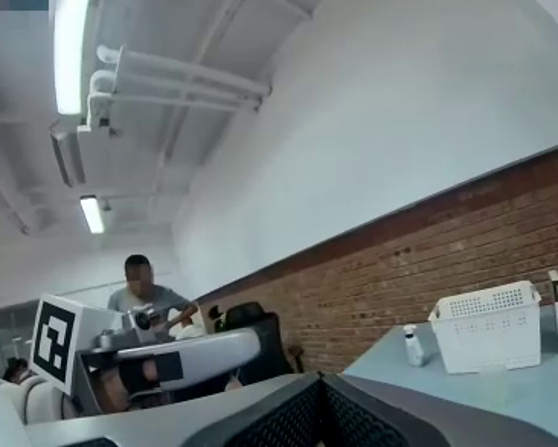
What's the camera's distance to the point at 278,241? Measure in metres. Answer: roughly 1.910 metres
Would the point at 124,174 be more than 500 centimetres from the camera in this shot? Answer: no
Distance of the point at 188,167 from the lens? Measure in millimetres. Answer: roughly 3156 millimetres
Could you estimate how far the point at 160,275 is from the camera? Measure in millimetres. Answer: roughly 4324 millimetres
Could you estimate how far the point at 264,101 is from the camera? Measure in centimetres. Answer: roughly 197.0 centimetres
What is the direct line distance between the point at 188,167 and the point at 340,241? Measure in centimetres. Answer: roughly 247.6 centimetres
